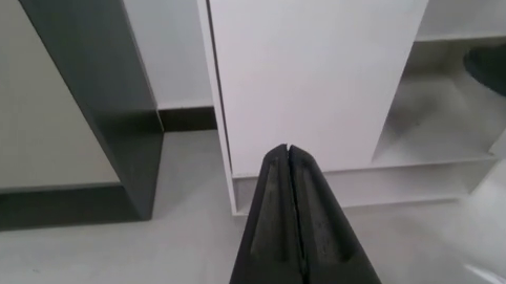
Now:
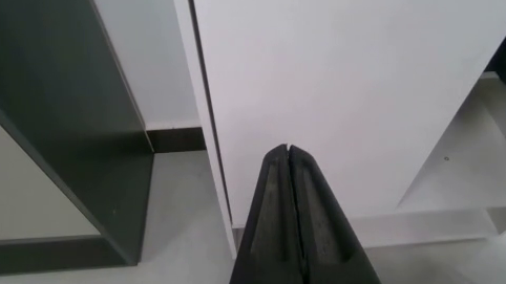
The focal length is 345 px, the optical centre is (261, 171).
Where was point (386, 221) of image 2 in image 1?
[369, 184]
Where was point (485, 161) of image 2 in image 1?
[451, 126]
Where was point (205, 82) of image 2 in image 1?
[210, 31]
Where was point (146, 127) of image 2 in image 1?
[158, 106]
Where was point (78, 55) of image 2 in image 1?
[107, 31]
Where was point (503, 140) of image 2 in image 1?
[467, 109]
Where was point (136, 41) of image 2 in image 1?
[153, 27]
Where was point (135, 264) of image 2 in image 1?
[148, 220]
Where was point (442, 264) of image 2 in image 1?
[419, 220]
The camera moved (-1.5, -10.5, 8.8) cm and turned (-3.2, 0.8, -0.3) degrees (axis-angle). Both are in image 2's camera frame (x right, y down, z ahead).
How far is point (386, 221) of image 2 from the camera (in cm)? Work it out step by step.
In image 1: (369, 184)
Lens distortion: small
Without the rotation = (369, 184) rotated by (3.2, -0.8, 0.3) degrees = (364, 165)
Shift in y = 165 - 221 = -56 px
Pixels from centre = 165 - 171 = -6 px
Depth = (focal length * move down - pixels from centre * move ahead) / shift = (345 * (-10.5) - (-6) * 8.8) / (-56) = (-3622.5 - (-52.8)) / (-56) = -3569.7 / (-56) = 63.7 cm
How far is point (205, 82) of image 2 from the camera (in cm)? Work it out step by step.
In image 1: (210, 31)
Lens distortion: small
Without the rotation = (210, 31) rotated by (3.2, -0.8, 0.3) degrees = (205, 7)
Shift in y = 7 - 82 = -75 px
Pixels from centre = 7 - 171 = -164 px
Depth = (focal length * move down - pixels from centre * move ahead) / shift = (345 * (-10.5) - (-164) * 8.8) / (-75) = (-3622.5 - (-1443.2)) / (-75) = -2179.3 / (-75) = 29.1 cm
